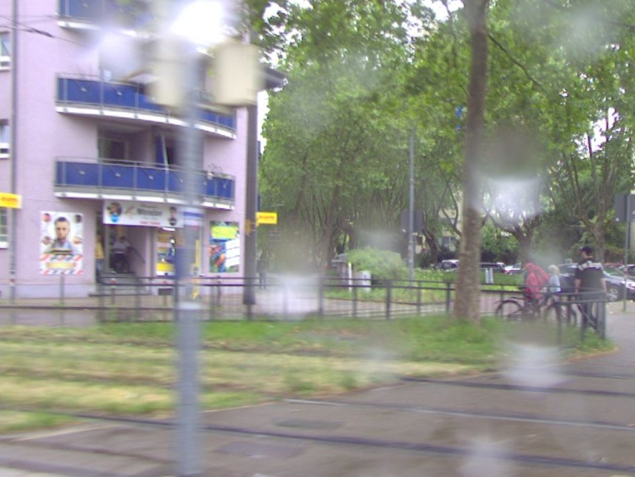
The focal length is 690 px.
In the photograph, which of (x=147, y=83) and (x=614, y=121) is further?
(x=614, y=121)

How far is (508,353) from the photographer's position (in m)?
10.3

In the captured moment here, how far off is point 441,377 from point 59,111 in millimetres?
18959

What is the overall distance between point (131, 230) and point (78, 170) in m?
3.55

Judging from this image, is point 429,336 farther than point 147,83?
Yes

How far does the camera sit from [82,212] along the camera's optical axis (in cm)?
2427

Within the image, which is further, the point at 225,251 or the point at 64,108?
the point at 225,251

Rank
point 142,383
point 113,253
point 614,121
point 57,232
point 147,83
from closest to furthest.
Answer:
1. point 147,83
2. point 142,383
3. point 57,232
4. point 113,253
5. point 614,121

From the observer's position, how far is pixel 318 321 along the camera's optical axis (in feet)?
43.7

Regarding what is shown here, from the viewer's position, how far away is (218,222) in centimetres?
2766

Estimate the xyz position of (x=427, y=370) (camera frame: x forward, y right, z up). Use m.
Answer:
(9.09, 1.48, -1.69)

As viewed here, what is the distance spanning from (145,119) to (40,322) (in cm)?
1240

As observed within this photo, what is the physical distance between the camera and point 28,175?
23.2 m

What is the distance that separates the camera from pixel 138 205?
25.1 metres

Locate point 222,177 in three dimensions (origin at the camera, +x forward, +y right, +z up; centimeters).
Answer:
(2732, -363, 224)

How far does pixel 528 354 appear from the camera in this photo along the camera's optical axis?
10.3 metres

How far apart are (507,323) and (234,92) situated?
31.2ft

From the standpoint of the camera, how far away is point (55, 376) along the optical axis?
8.48m

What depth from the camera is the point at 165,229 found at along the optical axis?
26402 mm

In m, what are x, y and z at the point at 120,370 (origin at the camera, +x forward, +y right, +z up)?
(9.02, -2.52, -1.64)

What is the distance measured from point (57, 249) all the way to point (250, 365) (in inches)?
653

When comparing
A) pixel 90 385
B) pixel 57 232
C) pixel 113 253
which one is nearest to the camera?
pixel 90 385

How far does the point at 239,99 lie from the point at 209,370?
522 centimetres
